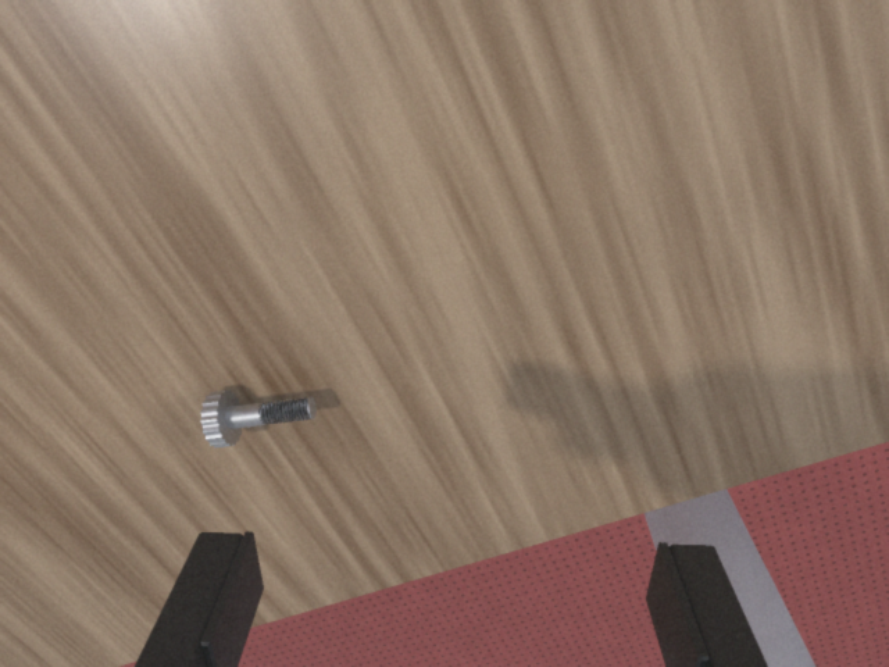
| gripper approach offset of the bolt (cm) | 8.6 |
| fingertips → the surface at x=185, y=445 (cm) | 15.1 |
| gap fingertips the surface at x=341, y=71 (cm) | 12.8 |
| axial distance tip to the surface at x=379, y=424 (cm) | 9.9 |
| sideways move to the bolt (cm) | left: 7.5 |
